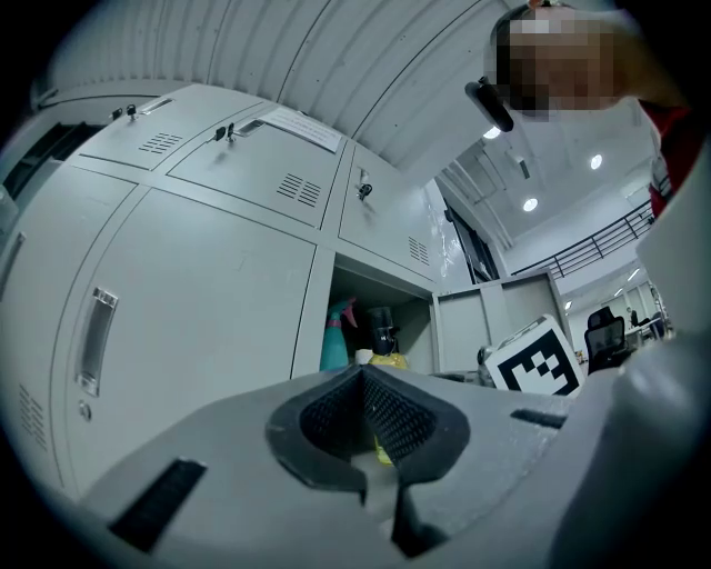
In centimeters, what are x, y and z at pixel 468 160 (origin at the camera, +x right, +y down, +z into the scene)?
(268.5, -295.7, 306.6)

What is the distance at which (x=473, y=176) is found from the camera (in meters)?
3.327

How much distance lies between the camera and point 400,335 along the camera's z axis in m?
0.471

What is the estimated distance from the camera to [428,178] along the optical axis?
51.93 inches

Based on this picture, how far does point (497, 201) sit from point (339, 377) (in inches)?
234.18

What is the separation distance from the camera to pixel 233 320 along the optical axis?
14.7 centimetres

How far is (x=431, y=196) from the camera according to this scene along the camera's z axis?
7.060ft

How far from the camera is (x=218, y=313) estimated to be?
141 millimetres

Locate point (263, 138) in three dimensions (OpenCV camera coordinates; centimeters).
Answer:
(-19.7, -30.8, 26.3)

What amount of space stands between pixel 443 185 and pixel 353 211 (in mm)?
4208

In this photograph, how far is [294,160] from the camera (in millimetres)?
284

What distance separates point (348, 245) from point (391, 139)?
1.634m

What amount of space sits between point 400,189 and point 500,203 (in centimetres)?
558.8

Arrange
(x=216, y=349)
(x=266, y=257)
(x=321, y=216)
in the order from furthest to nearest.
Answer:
(x=321, y=216)
(x=266, y=257)
(x=216, y=349)

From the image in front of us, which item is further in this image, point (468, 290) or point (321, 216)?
point (468, 290)

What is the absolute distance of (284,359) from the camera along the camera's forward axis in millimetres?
161

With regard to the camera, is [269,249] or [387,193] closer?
[269,249]

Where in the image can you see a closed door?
[188,323]
